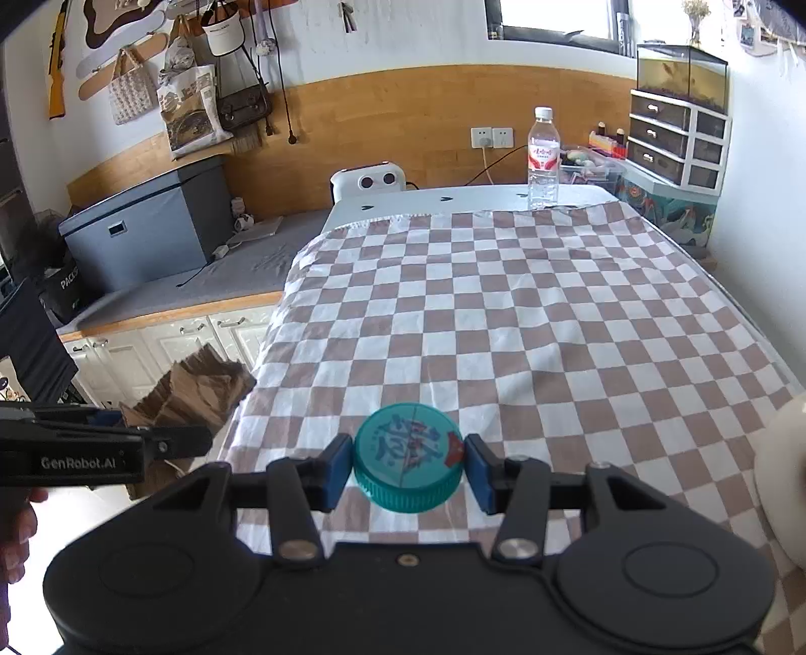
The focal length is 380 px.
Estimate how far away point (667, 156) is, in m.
0.848
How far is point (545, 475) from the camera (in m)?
0.085
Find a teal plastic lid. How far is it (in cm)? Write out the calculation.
Position in the image: (408, 466)
Edge pixels: (353, 458), (462, 458)
Span in the image = 462 - 353 = 109 px
Physical span ≈ 3.8 cm
Depth = focal length × physical span / span in the image = 380 × 3.8 / 109 = 13.2 cm
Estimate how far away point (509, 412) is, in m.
0.332
